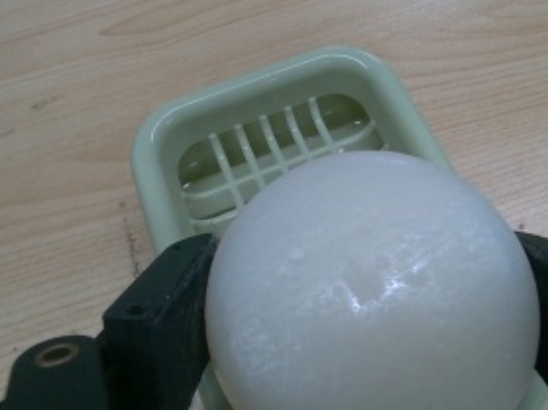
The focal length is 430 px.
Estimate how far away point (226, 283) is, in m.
0.08
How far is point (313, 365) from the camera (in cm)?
6.7
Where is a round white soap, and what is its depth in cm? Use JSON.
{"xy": [372, 303], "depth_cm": 6.8}
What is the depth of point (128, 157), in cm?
15.6
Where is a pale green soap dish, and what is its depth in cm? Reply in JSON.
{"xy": [323, 102], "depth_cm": 14.0}
